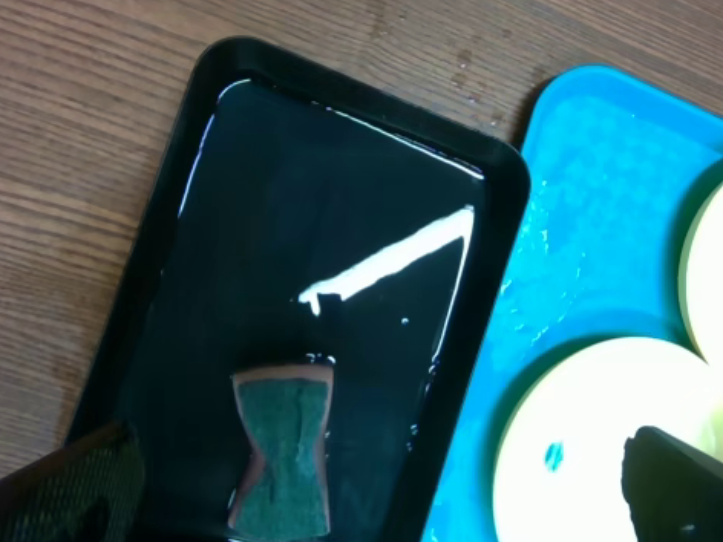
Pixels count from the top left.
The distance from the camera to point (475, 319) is 0.29 meters.
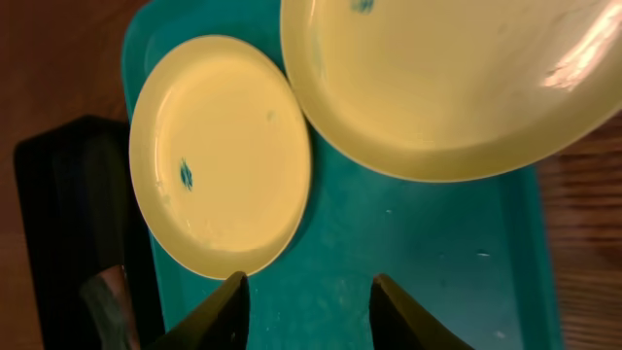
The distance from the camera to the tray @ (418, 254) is 0.20 meters.
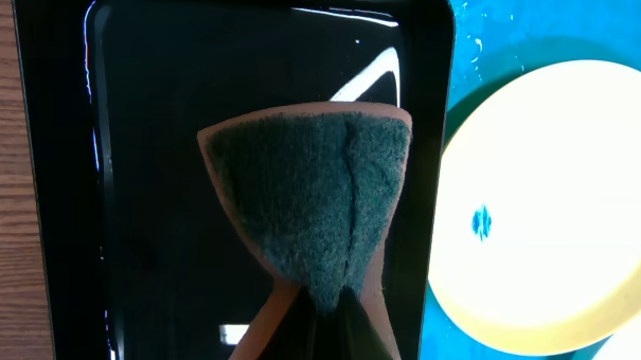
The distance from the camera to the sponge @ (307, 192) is 0.09 meters.
